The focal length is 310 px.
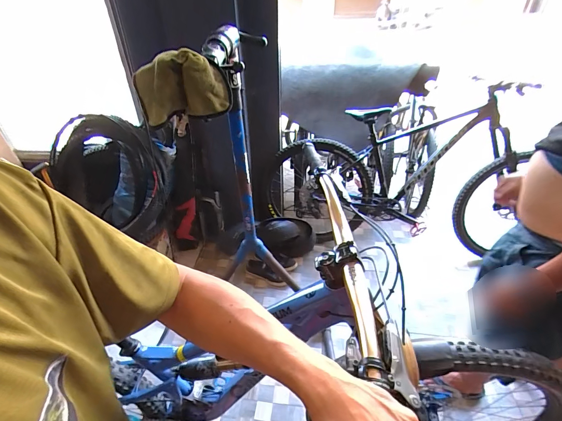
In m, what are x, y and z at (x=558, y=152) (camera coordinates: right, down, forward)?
(0.599, -0.126, 0.675)

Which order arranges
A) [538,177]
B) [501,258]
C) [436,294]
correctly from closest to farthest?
[538,177] < [501,258] < [436,294]

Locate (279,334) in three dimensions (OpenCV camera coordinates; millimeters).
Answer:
(-2, 136, 341)

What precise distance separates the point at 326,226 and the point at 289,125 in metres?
1.070

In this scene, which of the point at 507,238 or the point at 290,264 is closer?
the point at 507,238

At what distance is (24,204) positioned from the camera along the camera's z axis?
21.6 centimetres

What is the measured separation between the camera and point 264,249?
1.308 m

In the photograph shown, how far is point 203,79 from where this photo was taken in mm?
585

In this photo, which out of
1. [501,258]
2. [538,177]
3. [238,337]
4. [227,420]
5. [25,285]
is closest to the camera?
[25,285]

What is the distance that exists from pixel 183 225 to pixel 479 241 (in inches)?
73.41

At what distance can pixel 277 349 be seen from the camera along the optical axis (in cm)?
31.2

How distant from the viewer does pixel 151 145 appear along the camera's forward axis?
1.586 meters

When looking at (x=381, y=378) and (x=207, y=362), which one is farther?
(x=207, y=362)

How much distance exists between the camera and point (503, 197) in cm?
103.5

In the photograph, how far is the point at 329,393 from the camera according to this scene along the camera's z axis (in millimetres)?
278

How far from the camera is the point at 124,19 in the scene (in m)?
1.397

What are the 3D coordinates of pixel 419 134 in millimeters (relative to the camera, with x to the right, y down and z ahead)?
(987, -542, 2226)

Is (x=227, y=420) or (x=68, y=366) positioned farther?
(x=227, y=420)

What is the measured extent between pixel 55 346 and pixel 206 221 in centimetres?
175.9

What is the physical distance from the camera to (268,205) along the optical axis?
2025 mm

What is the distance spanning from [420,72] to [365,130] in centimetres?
63.7

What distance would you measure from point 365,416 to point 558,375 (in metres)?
0.743

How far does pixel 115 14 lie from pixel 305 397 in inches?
67.36
